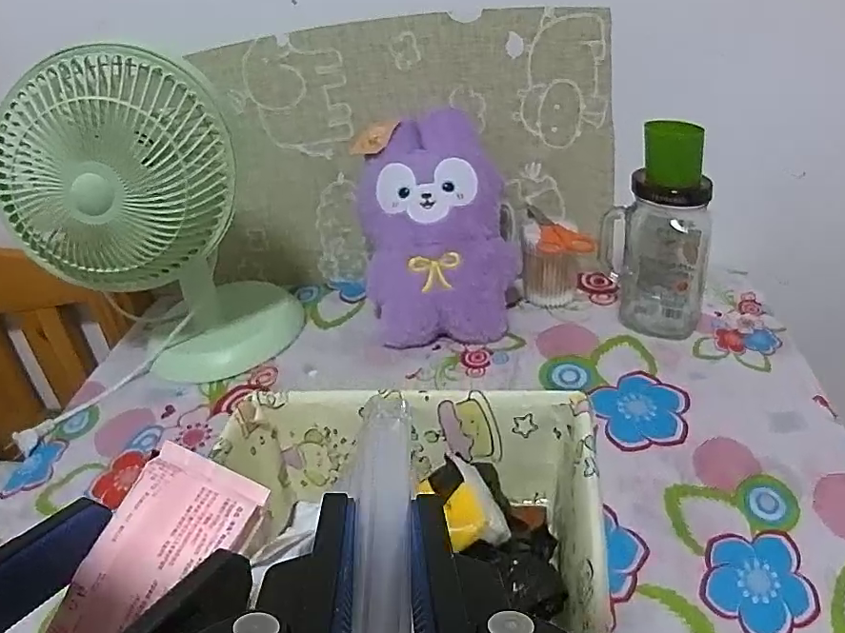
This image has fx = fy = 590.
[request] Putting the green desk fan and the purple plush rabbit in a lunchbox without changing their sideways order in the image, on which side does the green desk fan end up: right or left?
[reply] left
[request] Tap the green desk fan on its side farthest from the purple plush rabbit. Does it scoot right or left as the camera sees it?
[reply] right
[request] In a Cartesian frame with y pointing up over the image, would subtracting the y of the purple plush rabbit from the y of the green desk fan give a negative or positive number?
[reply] positive
